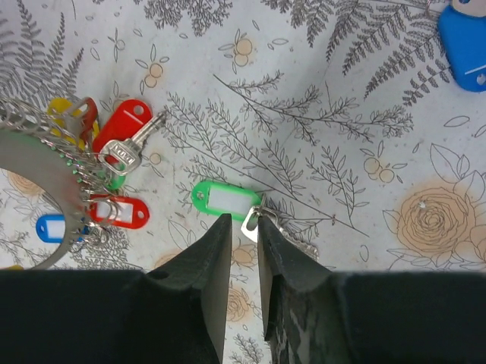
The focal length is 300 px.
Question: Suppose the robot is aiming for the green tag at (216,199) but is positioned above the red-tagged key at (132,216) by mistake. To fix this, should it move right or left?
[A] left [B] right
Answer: B

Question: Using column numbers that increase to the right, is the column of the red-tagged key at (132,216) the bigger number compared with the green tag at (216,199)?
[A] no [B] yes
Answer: A

